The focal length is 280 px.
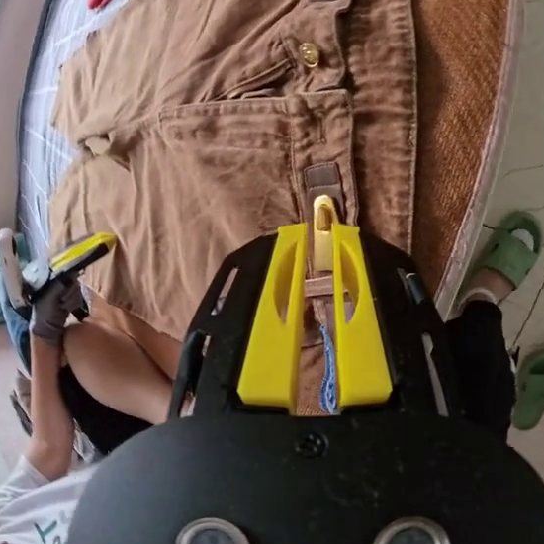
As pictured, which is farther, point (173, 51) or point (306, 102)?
point (173, 51)

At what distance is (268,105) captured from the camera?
0.255 metres

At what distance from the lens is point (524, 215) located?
1.789 feet

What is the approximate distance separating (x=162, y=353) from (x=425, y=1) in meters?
0.658

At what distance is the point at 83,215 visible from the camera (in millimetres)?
658

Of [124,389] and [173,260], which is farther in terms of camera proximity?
[124,389]

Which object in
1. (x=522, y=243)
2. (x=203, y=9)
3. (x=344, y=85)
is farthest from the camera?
(x=522, y=243)

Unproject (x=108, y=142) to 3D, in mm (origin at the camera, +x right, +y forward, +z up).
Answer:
(-317, 442, 222)

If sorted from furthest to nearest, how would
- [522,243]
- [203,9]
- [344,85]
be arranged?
[522,243]
[203,9]
[344,85]

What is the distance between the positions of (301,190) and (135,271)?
1.320ft

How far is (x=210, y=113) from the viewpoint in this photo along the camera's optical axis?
29.2cm

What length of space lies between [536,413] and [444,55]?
113.0 centimetres

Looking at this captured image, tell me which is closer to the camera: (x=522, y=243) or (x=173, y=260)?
(x=173, y=260)

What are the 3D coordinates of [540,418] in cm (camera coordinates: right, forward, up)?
(92.3, 62.3, -59.8)

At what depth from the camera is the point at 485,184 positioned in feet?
0.589

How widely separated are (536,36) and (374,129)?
0.860m

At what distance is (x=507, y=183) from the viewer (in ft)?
1.843

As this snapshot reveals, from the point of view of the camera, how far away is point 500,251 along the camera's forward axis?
57.0cm

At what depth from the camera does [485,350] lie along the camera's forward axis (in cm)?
37.7

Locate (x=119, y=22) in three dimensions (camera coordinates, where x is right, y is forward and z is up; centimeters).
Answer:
(-42.7, 46.3, 58.1)

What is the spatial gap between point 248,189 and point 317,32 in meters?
0.171

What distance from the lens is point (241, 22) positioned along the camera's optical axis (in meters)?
0.250

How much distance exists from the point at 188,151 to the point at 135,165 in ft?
0.602
